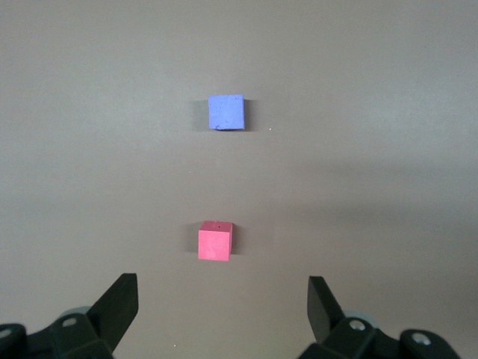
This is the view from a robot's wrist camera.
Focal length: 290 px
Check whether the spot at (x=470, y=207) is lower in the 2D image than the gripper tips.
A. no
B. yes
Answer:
A
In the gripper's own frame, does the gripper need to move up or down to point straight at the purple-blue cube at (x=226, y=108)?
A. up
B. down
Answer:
A
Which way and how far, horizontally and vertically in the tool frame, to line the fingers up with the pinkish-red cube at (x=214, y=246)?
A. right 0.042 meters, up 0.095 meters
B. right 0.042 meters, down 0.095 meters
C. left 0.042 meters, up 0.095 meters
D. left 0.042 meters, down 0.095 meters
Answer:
D
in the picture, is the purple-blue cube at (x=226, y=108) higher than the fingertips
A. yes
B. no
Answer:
A
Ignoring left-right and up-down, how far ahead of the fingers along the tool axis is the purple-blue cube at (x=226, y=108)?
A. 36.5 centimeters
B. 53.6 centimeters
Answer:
A
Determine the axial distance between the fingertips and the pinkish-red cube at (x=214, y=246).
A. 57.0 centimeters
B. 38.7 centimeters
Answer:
B
